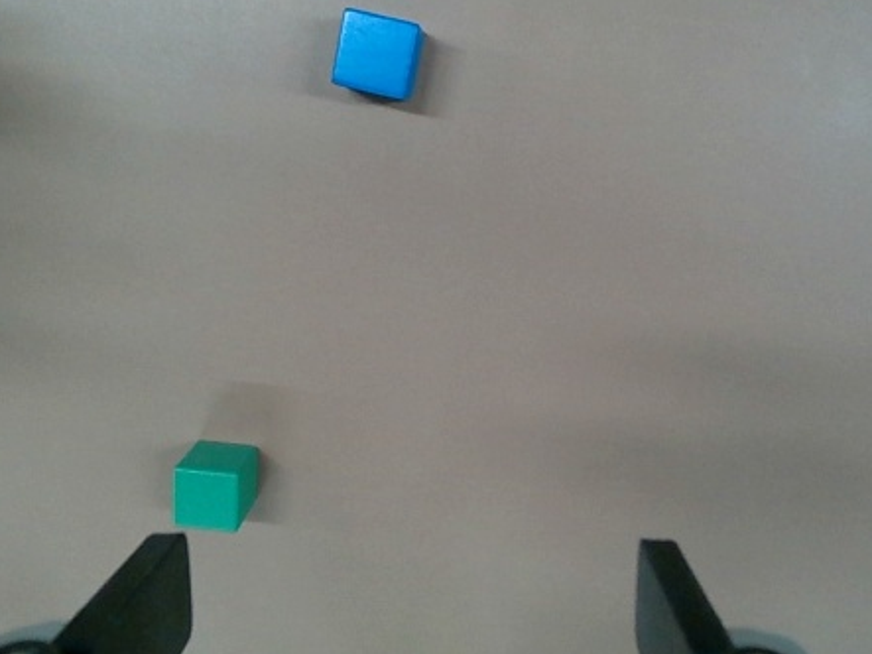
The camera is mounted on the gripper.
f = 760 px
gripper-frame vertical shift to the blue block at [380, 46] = 173 mm up.
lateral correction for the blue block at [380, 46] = Left.
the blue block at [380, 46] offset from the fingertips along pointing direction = 356 mm.
